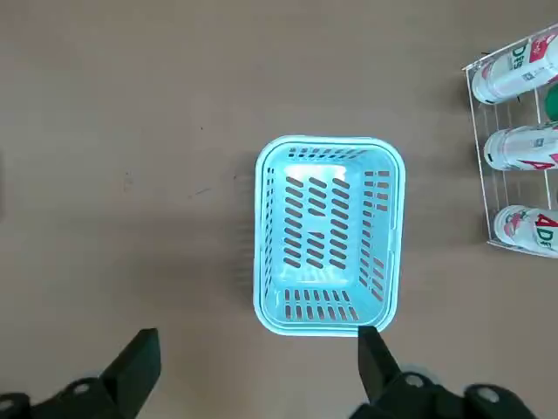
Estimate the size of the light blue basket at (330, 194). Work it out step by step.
Actual size ≈ 27.0 cm
Edge pixels: (324, 335), (331, 138)
Size in pixels = sqrt((331 - 324)^2 + (335 - 138)^2) = 197 px
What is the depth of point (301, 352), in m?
0.628
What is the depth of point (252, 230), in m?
0.607
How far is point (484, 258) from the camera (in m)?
0.617
